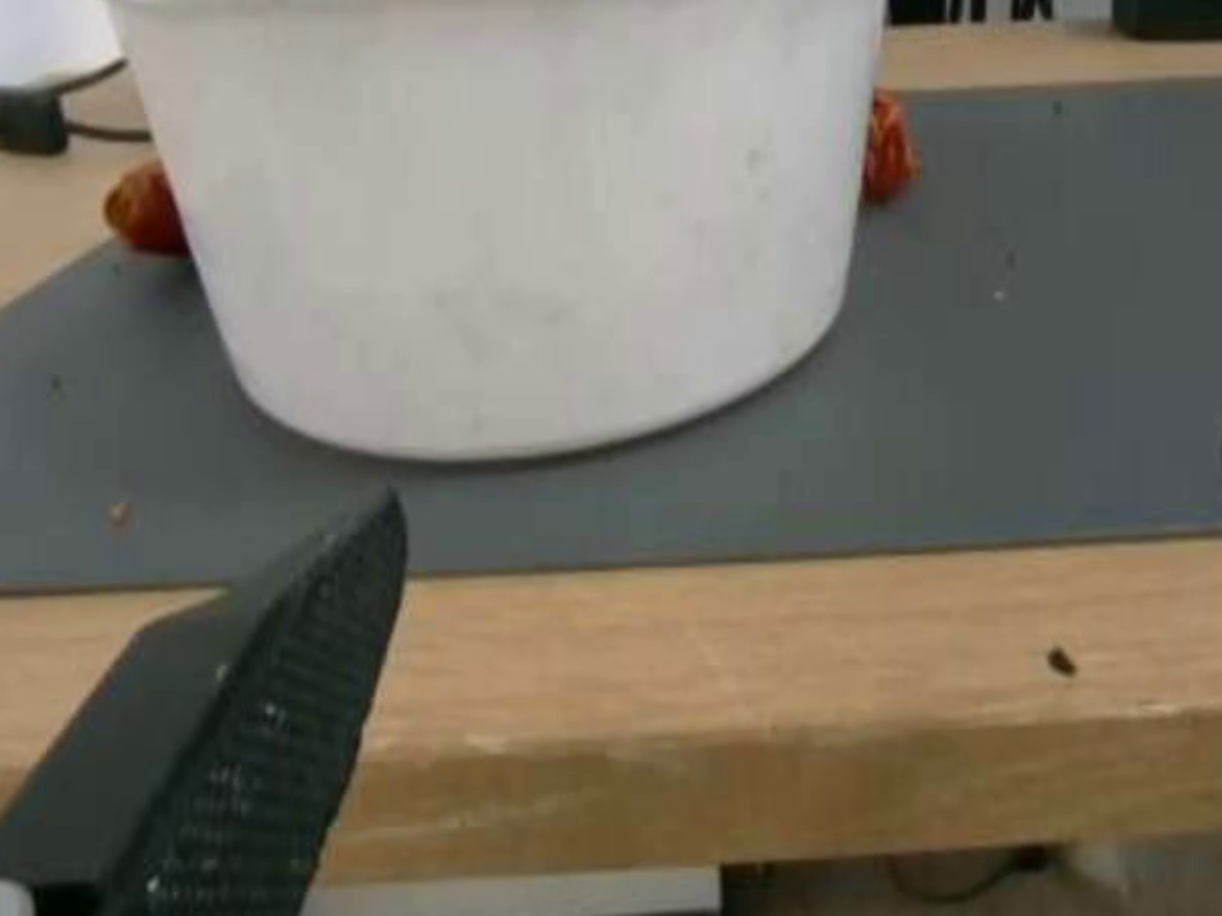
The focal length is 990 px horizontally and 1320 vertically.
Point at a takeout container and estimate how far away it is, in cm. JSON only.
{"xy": [515, 159], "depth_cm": 20.4}
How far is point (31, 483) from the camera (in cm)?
24.6
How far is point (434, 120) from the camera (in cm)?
19.8
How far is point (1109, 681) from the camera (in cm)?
17.6
